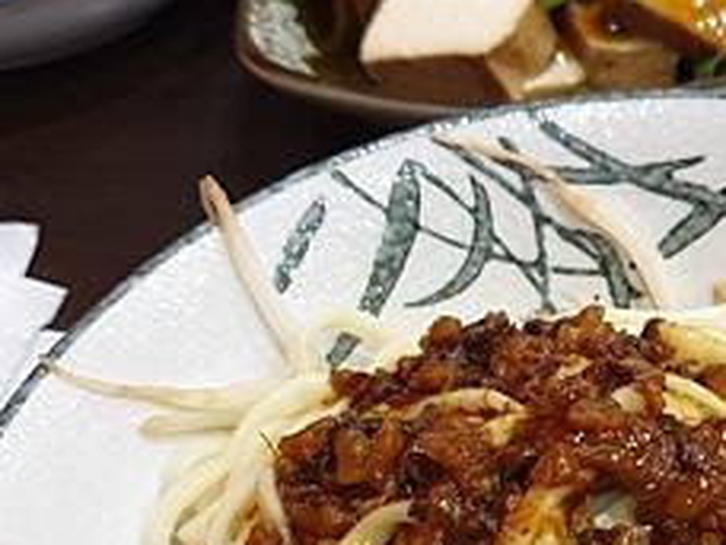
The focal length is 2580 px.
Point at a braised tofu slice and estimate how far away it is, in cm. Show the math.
Pixel: (460, 46)
Edges: (361, 49), (555, 39)
Span in pixels = sqrt((555 - 361)^2 + (49 - 39)^2) = 194 px
Actual span: about 4.2 cm
Distance = focal length * actual span / span in pixels = 2580 * 4.2 / 194 = 55.9 cm
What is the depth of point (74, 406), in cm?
44.3
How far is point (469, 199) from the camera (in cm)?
48.3
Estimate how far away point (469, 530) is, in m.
0.427
